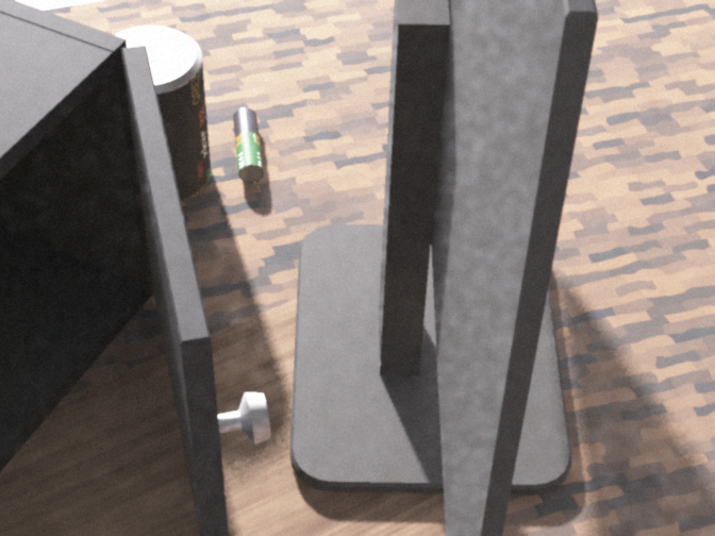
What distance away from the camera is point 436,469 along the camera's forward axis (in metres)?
0.79

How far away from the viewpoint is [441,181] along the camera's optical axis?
0.70m

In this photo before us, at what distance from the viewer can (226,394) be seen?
2.742 feet

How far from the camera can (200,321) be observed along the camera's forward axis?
60.3 cm

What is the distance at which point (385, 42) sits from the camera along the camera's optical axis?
109.2 cm

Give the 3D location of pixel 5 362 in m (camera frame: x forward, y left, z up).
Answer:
(0.833, 0.222, -0.059)

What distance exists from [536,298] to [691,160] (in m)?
0.65

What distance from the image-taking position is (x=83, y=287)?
87.9 centimetres

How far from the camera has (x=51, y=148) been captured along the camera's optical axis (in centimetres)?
82.7

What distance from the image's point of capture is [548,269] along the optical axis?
0.38m

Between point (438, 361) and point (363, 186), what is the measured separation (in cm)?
29.9

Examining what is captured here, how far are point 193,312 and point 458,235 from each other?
0.413 ft

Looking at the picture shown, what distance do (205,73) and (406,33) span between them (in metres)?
0.44

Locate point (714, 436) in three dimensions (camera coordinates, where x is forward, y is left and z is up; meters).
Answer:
(0.822, -0.221, -0.104)

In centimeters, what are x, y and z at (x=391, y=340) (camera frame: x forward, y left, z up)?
(81.1, -2.1, -4.5)

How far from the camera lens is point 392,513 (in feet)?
2.55
